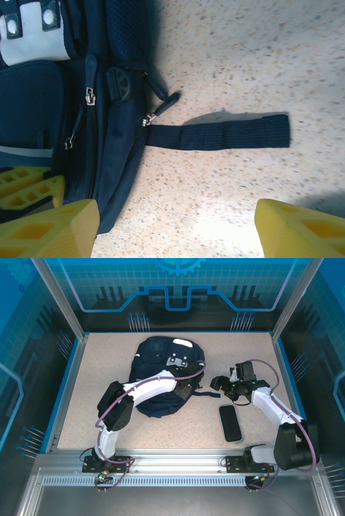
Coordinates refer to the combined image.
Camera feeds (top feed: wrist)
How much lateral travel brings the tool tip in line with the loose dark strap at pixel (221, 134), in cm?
Right by 4.0 cm
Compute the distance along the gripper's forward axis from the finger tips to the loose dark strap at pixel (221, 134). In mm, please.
About 96 mm
